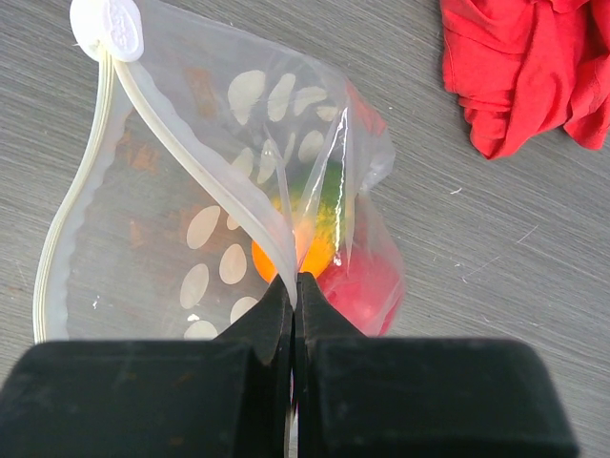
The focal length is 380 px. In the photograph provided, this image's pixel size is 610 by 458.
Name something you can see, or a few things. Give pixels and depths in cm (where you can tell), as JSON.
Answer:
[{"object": "orange fruit", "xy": [315, 256]}, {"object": "clear dotted bag", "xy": [181, 239]}, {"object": "white slider", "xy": [108, 27]}, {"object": "red fruit", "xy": [372, 286], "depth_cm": 37.0}]

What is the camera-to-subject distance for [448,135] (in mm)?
352

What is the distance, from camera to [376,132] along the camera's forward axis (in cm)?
34.1

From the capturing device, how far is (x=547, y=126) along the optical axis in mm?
322

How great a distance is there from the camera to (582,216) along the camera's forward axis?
387 mm

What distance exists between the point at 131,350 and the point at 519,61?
36.7 centimetres

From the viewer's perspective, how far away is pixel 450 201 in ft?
1.183

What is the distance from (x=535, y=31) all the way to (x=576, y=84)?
0.192 ft

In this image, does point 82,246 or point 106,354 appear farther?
point 82,246

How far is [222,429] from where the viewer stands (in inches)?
1.28

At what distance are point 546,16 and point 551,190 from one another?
0.552 feet

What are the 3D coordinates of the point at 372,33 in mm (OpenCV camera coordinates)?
(64, -176, 329)

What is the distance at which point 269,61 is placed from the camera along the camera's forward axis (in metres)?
0.335

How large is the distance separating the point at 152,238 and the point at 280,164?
0.449 feet

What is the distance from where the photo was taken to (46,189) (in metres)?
0.301

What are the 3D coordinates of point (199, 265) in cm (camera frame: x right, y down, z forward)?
(-9.4, 3.0, 35.1)

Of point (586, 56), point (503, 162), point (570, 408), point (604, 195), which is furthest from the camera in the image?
point (570, 408)

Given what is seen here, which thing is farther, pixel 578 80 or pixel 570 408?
pixel 570 408
